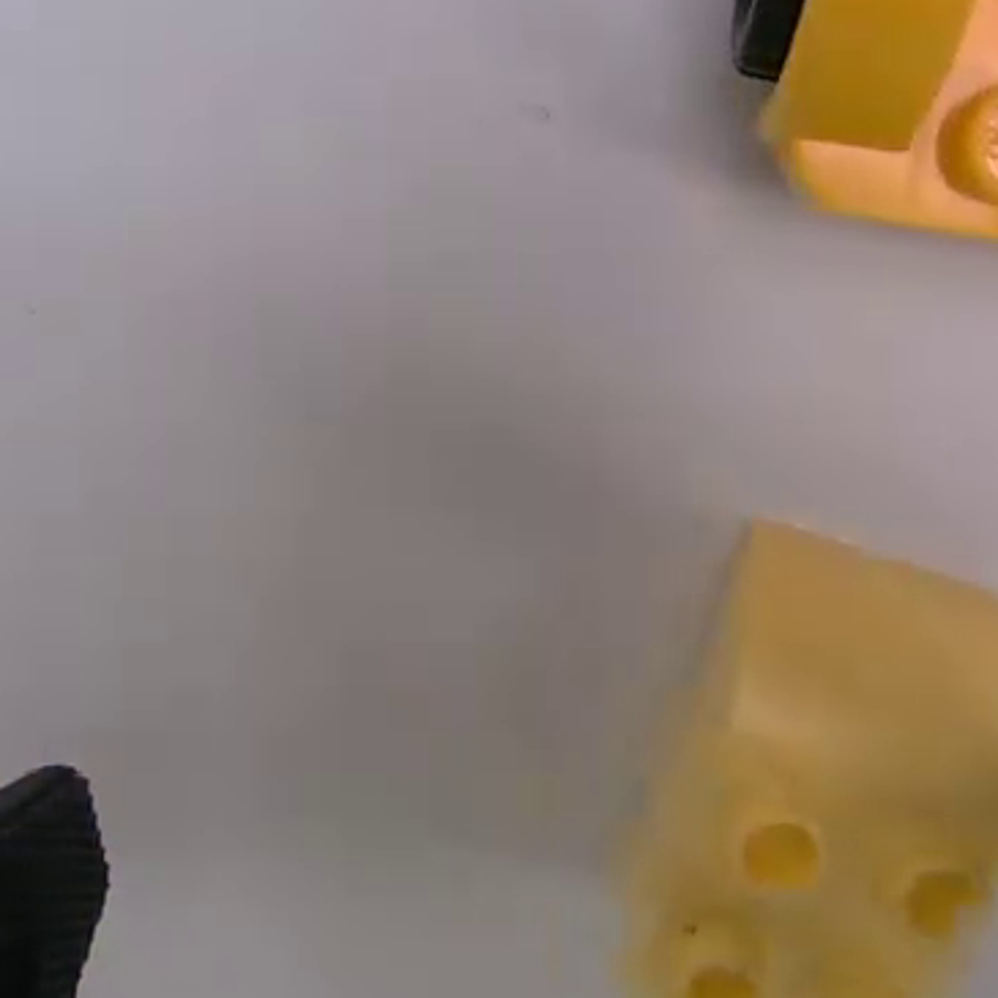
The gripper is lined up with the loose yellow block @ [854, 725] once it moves 2.4cm right and 0.6cm up.
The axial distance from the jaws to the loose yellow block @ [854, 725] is 0.5cm.
